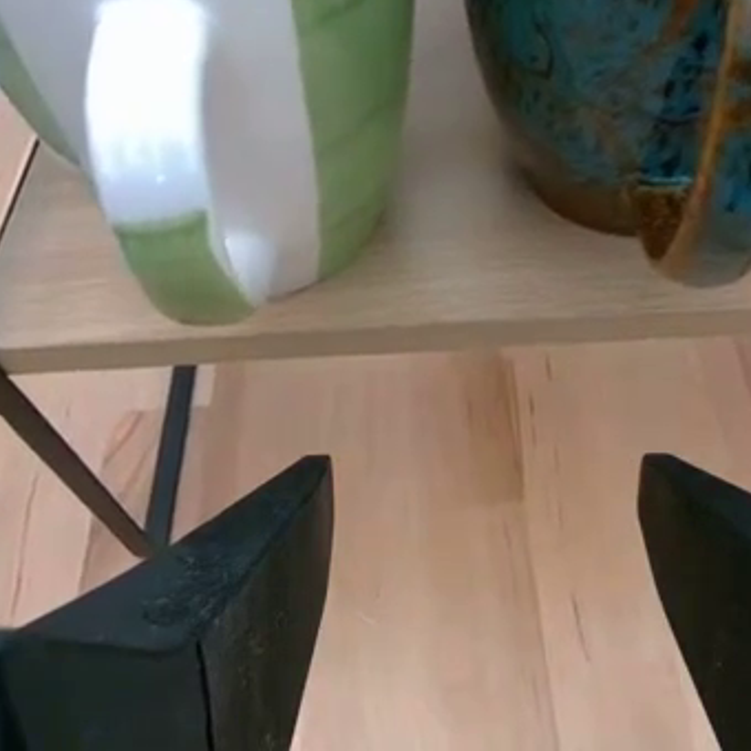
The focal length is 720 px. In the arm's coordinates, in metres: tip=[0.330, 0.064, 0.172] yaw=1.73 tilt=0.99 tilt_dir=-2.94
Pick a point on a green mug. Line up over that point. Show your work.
Green mug: pixel (237, 111)
Going straight down, the gripper lands at: (481, 711)
Offset right in the image ≈ -0.042 m
Offset up in the image ≈ 0.054 m
Image right, in the arm's axes = (cos(yaw), sin(yaw)) = (cos(1.73), sin(1.73)) = (-0.159, 0.987)
Image up, in the arm's axes = (-sin(yaw), cos(yaw)) = (-0.987, -0.159)
Move = offset right × image right + offset up × image up = -0.042 × (-0.159, 0.987) + 0.054 × (-0.987, -0.159) = (-0.047, -0.050) m
Target = tip + move = (0.330, 0.064) + (-0.047, -0.050) = (0.283, 0.014) m
Distance to move = √((-0.047)² + (-0.050)²) = 0.069 m
Already lined up (within 0.02 m)? 0.069 ≥ 0.02, so no
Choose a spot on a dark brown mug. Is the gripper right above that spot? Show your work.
Dark brown mug: pixel (654, 89)
Going straight down, the gripper lands at: (481, 711)
Offset right in the image ≈ 0.033 m
Offset up in the image ≈ 0.073 m
Image right, in the arm's axes = (cos(yaw), sin(yaw)) = (cos(1.73), sin(1.73)) = (-0.159, 0.987)
Image up, in the arm's axes = (-sin(yaw), cos(yaw)) = (-0.987, -0.159)
Move = offset right × image right + offset up × image up = 0.033 × (-0.159, 0.987) + 0.073 × (-0.987, -0.159) = (-0.077, 0.021) m
Target = tip + move = (0.330, 0.064) + (-0.077, 0.021) = (0.253, 0.085) m
Distance to move = √((-0.077)² + 0.021²) = 0.080 m
Lined up (within 0.02 m)? 0.080 ≥ 0.02, so no
